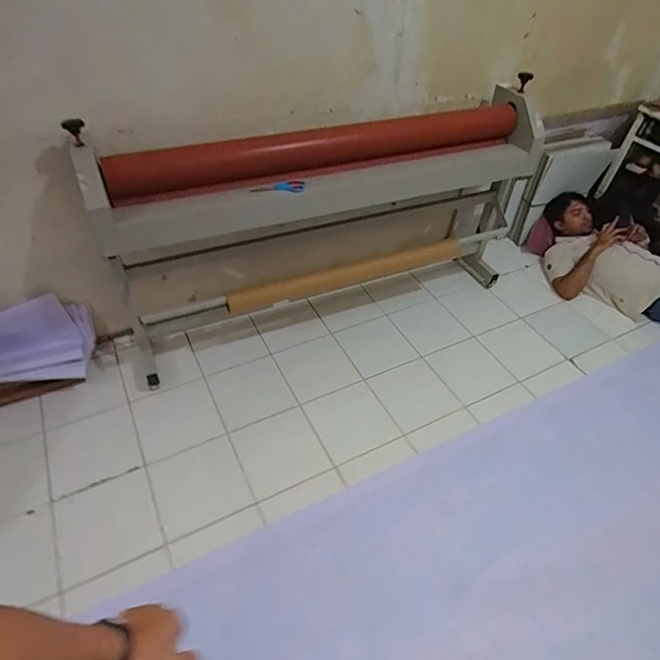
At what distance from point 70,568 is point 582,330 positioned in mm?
2311

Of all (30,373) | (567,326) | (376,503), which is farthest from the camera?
(567,326)

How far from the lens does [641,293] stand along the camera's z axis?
2319mm

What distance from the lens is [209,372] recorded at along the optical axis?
1963mm

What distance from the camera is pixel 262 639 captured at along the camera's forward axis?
4.047 ft

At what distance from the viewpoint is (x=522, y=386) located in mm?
1956

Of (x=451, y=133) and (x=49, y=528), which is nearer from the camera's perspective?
(x=49, y=528)

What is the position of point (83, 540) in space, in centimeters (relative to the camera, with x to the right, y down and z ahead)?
(-78.5, 66.9, 144.8)

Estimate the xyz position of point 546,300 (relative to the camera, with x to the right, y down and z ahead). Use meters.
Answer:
(1.135, -0.156, 2.388)

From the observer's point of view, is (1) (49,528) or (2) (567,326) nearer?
(1) (49,528)

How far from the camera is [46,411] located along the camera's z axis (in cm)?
177.6

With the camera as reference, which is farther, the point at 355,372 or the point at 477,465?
the point at 355,372

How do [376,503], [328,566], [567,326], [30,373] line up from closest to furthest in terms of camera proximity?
1. [328,566]
2. [376,503]
3. [30,373]
4. [567,326]

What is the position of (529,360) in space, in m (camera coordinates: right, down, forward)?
(0.910, 0.140, 2.078)

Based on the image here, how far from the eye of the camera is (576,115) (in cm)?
241.6

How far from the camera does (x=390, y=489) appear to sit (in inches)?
63.24

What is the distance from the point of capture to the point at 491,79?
6.748ft

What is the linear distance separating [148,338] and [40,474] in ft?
2.26

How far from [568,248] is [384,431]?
1575 mm

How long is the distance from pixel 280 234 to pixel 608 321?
168.8 cm

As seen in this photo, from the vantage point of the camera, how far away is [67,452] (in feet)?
5.46

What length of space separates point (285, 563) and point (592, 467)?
121.0 cm

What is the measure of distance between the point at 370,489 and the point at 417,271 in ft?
3.92
